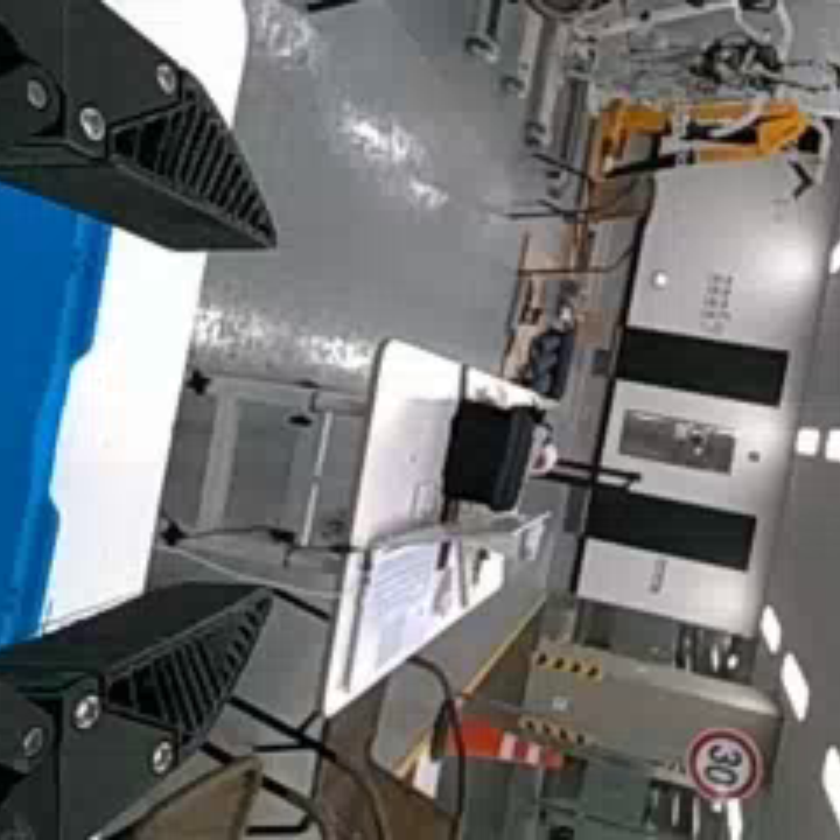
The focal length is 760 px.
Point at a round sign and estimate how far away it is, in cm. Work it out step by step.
Position in the image: (726, 761)
Opposite edges: (687, 764), (761, 764)
Apparent span = 761 - 687 = 74 px
Real span ≈ 47.1 cm
Distance = focal length * real span / apparent span = 760 * 47.1 / 74 = 483.7 cm
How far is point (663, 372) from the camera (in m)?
9.42
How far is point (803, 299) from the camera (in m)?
9.01
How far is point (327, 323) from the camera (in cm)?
251.4
